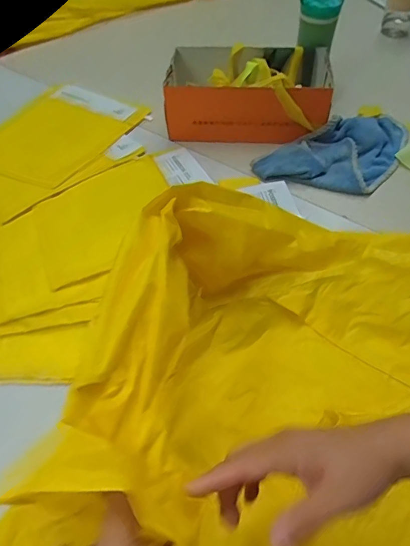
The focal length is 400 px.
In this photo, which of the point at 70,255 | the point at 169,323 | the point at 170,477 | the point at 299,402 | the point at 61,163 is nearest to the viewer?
the point at 170,477

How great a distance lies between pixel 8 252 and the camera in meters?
0.625

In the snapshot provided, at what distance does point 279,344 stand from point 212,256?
0.144 m

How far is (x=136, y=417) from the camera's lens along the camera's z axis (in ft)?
0.991

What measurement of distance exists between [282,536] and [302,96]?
0.664 meters

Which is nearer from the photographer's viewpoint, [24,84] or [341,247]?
[341,247]

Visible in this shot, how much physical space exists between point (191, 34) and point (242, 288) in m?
0.907

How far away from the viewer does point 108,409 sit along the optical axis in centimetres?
29.7

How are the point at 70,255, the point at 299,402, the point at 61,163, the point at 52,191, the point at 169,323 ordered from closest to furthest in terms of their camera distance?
the point at 169,323, the point at 299,402, the point at 70,255, the point at 52,191, the point at 61,163

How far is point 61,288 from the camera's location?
0.578 meters

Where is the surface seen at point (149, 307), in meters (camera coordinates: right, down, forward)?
(-0.047, 0.029, 0.336)

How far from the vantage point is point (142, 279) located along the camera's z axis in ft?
1.119

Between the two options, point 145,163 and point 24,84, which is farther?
point 24,84

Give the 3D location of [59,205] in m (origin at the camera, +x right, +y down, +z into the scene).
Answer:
(-0.247, -0.115, 0.678)

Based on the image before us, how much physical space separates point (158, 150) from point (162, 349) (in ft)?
1.810

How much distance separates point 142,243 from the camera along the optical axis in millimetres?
370

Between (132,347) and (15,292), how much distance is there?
342 mm

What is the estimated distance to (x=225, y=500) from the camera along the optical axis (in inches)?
11.52

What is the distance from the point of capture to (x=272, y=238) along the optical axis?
19.95 inches

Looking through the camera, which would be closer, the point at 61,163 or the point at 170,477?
the point at 170,477

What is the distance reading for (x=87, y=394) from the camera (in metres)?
0.296

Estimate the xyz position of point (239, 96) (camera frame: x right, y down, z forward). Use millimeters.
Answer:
(60, -310, 700)

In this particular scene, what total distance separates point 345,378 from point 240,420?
0.469ft
